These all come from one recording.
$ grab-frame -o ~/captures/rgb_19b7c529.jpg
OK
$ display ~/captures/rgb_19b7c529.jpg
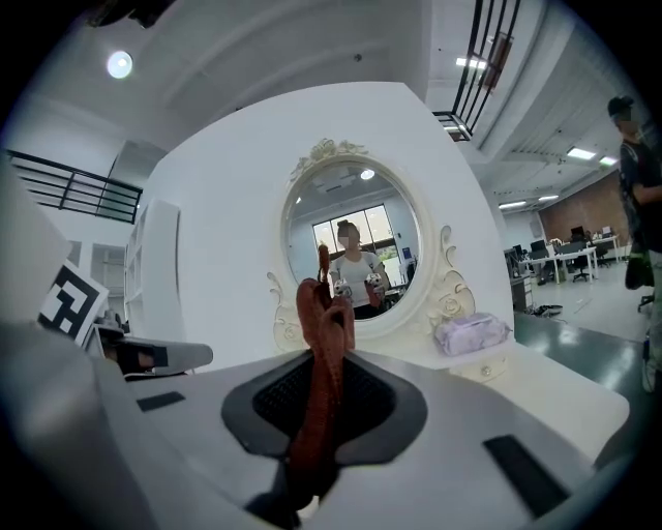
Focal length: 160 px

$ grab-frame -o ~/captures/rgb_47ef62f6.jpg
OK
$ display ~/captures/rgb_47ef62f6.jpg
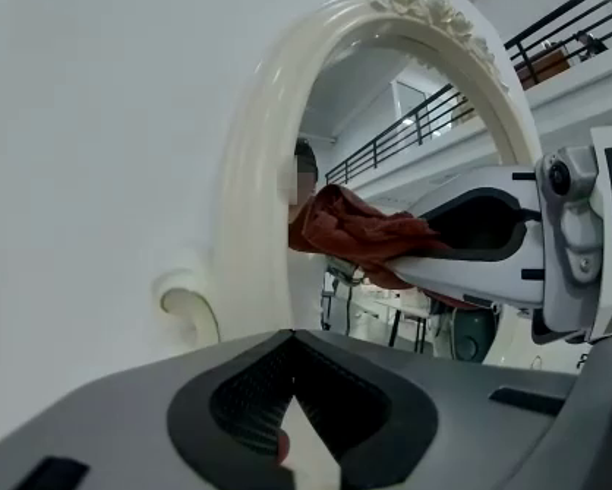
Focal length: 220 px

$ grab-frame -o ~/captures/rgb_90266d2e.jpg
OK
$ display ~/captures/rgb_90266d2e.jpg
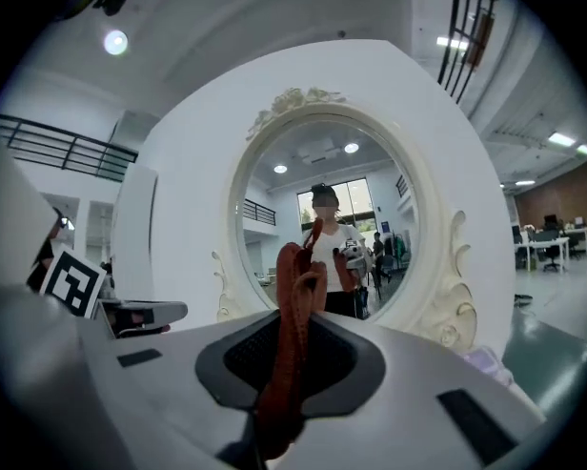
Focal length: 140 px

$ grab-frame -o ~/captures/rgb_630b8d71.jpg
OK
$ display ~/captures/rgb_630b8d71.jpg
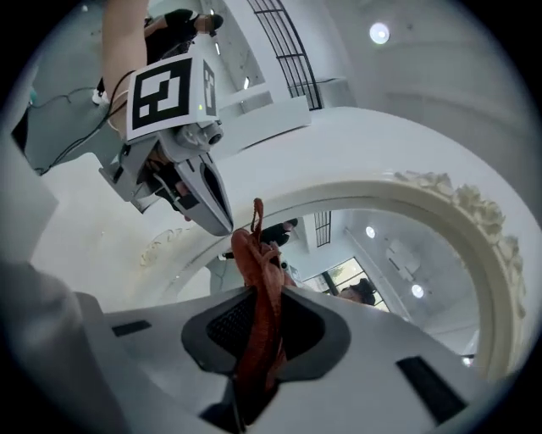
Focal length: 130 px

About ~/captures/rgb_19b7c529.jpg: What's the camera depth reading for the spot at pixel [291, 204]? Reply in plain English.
0.557 m, roughly.

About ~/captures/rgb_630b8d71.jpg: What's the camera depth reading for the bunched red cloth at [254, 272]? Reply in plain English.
Roughly 0.107 m.

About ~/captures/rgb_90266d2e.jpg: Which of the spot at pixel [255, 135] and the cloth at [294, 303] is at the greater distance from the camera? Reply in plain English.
The spot at pixel [255, 135], it's more distant.

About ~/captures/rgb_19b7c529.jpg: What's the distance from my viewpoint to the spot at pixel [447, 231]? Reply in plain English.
Approximately 0.382 m.

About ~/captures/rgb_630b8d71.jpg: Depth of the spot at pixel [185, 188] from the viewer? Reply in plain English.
The depth is 0.105 m.

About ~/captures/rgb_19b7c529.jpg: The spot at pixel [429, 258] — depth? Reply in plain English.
0.389 m from the camera.

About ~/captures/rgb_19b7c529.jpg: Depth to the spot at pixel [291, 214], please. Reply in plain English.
0.564 m.

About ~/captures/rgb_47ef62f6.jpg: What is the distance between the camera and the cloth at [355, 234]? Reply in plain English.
0.137 m.

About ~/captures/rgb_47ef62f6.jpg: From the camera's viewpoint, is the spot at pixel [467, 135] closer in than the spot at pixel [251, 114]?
no

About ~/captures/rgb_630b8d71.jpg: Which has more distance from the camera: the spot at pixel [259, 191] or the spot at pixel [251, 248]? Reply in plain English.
The spot at pixel [259, 191] is further away.

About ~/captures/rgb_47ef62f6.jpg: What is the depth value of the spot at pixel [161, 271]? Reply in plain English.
Its depth is about 0.122 m.

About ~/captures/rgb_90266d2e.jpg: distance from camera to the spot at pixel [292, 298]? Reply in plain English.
Depth: 0.099 m.

